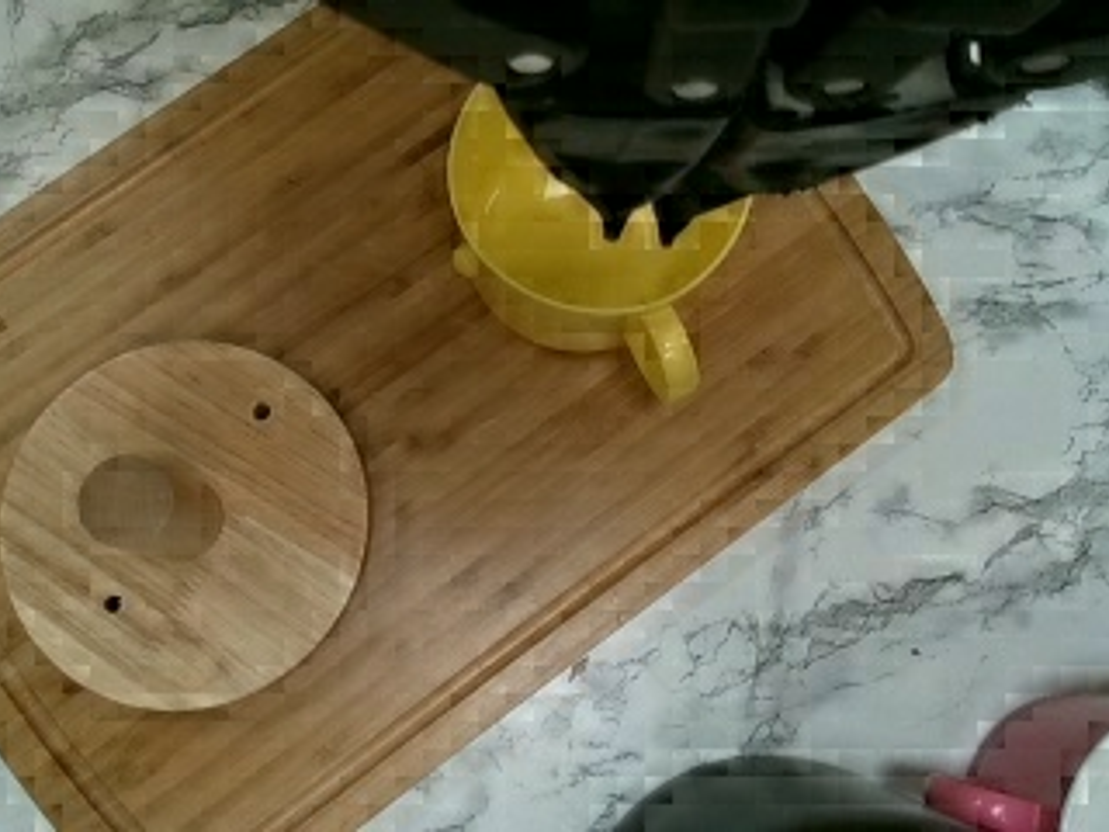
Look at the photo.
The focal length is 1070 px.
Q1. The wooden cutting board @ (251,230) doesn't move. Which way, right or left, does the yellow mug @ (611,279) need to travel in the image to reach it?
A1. Left

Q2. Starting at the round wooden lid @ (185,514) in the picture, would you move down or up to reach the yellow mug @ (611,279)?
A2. Up

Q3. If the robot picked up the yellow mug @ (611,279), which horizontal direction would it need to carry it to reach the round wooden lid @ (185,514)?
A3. Left

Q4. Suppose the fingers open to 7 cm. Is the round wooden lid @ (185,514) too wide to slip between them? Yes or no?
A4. Yes

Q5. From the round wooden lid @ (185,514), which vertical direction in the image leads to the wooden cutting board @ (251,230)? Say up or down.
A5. Up

